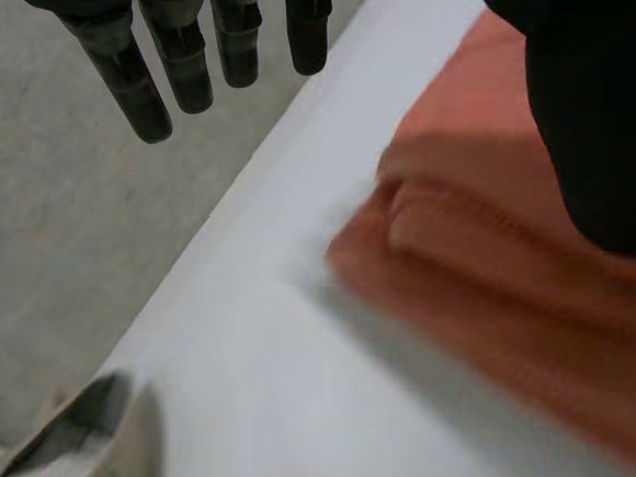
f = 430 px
(1) distance from camera to point [307, 181]? (in inches)
Solution: 13.5 inches
(2) distance from camera to point [4, 306]? (in inches)
Solution: 21.1 inches
(3) distance from camera to point [245, 356]? (in inches)
Solution: 9.7 inches
